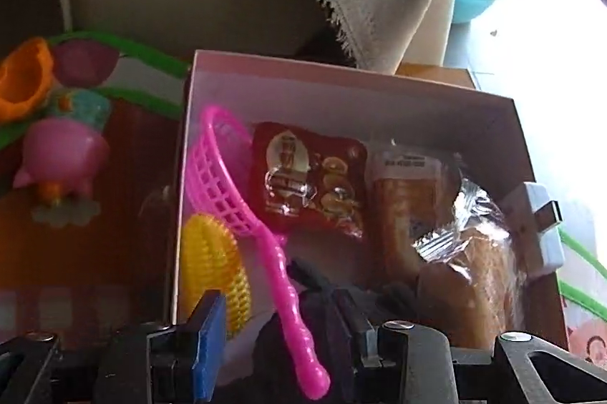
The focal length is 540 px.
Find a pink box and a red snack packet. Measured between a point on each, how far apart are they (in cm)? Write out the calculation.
Pink box: at (500, 116), depth ≈ 31.3 cm
Red snack packet: at (308, 176), depth ≈ 30.6 cm
Gap across the image ≈ 12.8 cm
Depth gap = 31.3 - 30.6 = 0.7 cm
Total distance = √(gap across the image² + depth gap²) = √(12.8² + 0.7²) = 12.8 cm
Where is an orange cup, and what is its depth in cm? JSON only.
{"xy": [13, 79], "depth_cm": 30.1}
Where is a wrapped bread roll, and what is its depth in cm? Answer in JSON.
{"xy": [444, 230], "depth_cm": 23.3}
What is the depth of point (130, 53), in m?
0.340
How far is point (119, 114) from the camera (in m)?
0.323
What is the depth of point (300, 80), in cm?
29.4
